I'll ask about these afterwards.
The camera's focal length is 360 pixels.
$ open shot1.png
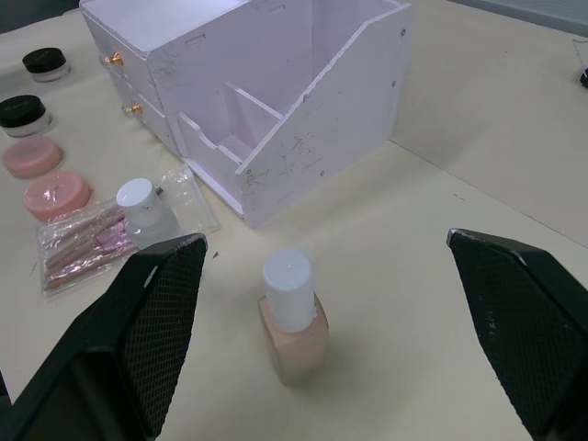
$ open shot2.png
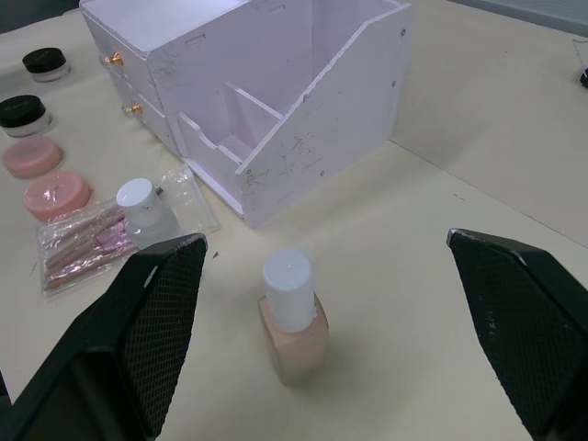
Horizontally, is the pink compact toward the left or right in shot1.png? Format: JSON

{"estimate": "left"}

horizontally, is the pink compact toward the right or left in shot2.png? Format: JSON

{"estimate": "left"}

